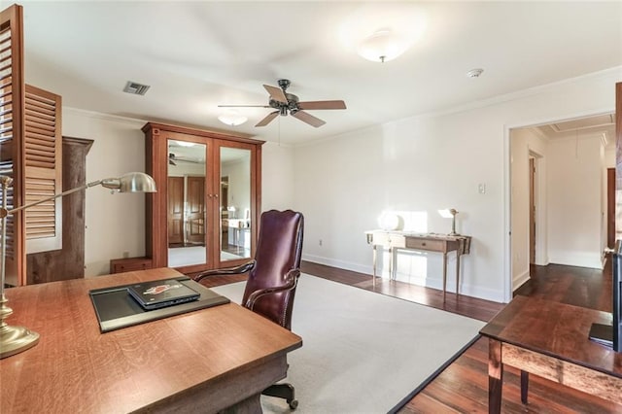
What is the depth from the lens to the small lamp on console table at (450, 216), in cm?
389.5
